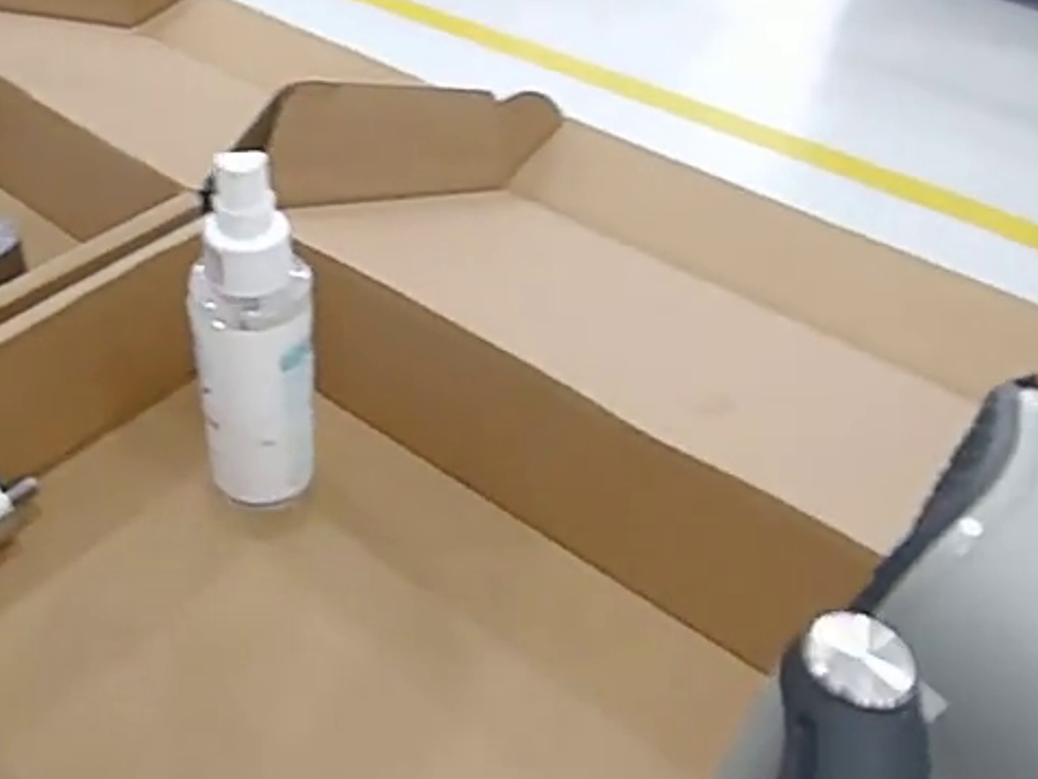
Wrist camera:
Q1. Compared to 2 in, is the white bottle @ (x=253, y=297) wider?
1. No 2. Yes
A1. 1

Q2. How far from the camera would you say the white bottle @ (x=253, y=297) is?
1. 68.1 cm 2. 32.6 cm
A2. 2

